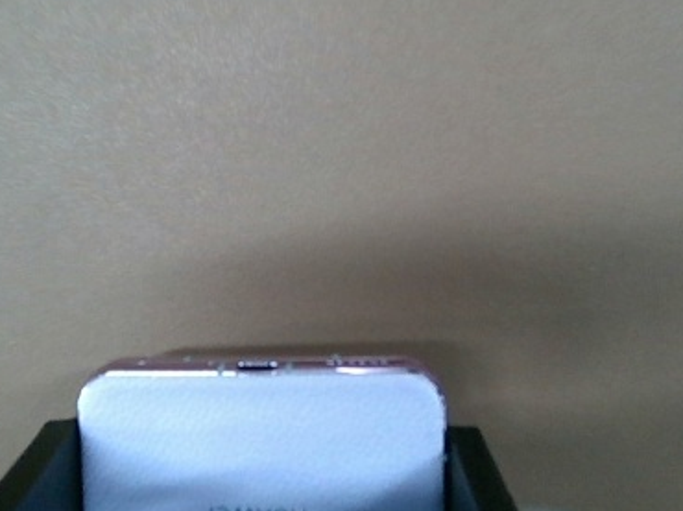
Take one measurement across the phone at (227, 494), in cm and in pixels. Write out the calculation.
Physical size ≈ 7.3 cm
Opposite edges: (83, 494), (442, 494)
Size in pixels = 442 - 83 = 359 px
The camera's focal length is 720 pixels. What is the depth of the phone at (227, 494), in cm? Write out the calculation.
Distance from the camera = focal length × physical size / size in pixels = 720 × 7.3 / 359 = 14.6 cm
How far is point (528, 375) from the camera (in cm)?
17.1
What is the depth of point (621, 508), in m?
0.17
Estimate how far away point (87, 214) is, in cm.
17.4
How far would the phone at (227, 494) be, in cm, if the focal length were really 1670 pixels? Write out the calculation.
Distance from the camera = focal length × physical size / size in pixels = 1670 × 7.3 / 359 = 34.0 cm
